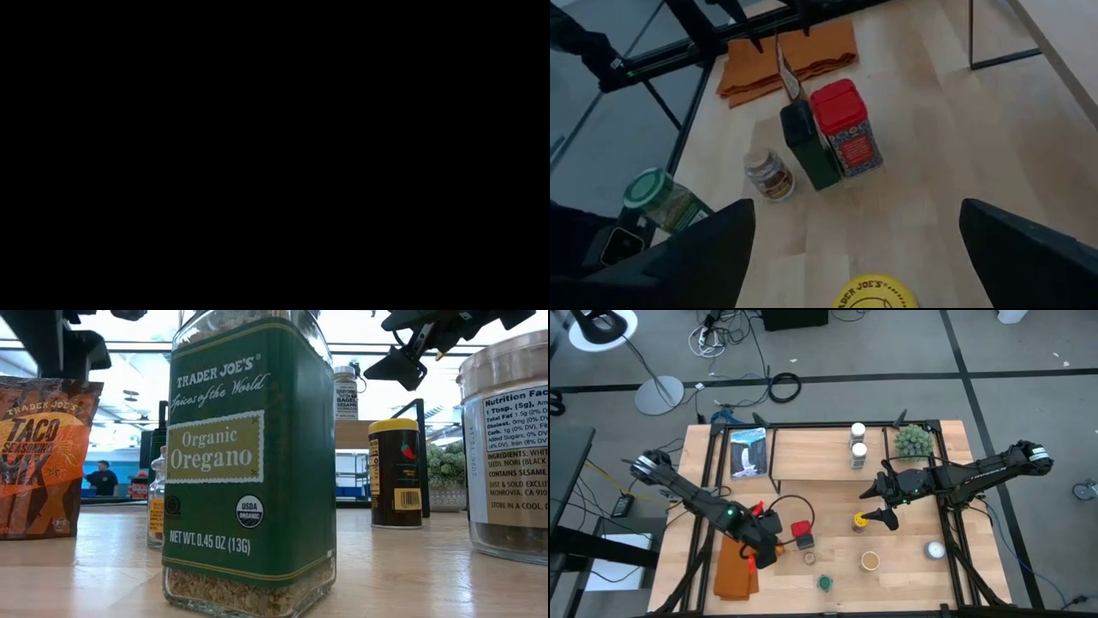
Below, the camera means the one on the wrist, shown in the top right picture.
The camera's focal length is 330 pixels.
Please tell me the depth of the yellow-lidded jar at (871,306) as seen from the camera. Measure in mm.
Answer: Along the camera's viewing axis, the yellow-lidded jar at (871,306) is 168 millimeters out.
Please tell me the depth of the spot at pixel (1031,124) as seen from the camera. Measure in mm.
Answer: Along the camera's viewing axis, the spot at pixel (1031,124) is 332 millimeters out.
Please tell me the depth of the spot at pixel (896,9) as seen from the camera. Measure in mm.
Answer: Along the camera's viewing axis, the spot at pixel (896,9) is 551 millimeters out.
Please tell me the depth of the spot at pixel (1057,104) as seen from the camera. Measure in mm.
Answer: Along the camera's viewing axis, the spot at pixel (1057,104) is 336 millimeters out.
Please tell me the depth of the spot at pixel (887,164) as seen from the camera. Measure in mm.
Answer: Along the camera's viewing axis, the spot at pixel (887,164) is 358 millimeters out.
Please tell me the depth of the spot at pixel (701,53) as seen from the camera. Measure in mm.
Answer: Along the camera's viewing axis, the spot at pixel (701,53) is 658 millimeters out.
